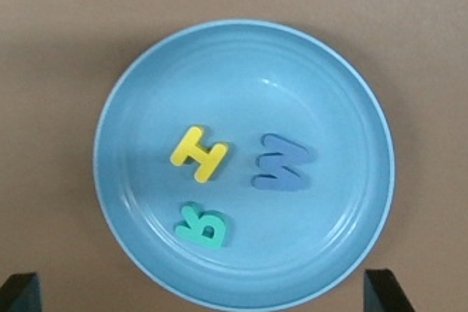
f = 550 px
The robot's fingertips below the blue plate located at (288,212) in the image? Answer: Yes.
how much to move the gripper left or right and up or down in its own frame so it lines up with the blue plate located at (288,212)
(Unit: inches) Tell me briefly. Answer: Go 1.8 inches right and 2.2 inches down.
